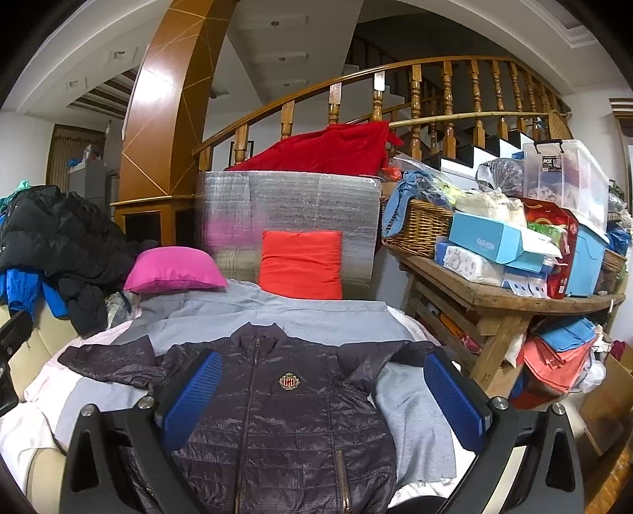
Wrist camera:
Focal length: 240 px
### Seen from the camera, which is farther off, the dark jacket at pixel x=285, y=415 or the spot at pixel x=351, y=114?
the spot at pixel x=351, y=114

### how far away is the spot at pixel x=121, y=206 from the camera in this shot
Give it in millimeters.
approx. 941 mm

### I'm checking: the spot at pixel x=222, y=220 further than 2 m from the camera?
no

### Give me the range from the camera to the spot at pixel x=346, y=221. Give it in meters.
approx. 1.26 m

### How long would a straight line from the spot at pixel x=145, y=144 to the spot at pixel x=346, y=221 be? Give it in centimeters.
approx. 119 cm

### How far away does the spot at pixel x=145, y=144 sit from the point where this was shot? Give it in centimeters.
approx. 88 cm

